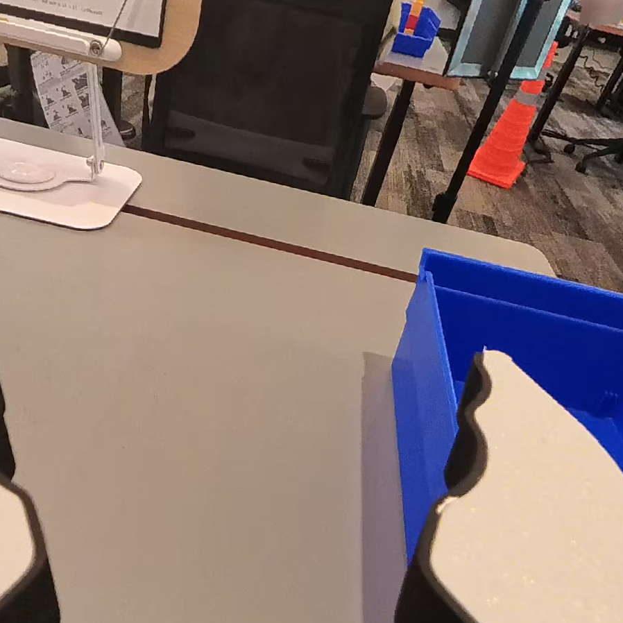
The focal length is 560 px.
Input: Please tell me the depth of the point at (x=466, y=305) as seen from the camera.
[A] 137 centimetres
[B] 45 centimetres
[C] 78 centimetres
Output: [B]
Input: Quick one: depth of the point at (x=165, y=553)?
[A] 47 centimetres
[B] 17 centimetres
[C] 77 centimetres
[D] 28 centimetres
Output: [D]
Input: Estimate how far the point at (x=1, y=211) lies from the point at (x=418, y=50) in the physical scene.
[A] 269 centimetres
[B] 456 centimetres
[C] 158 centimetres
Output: [C]
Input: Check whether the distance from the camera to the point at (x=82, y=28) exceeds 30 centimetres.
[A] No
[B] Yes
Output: [B]
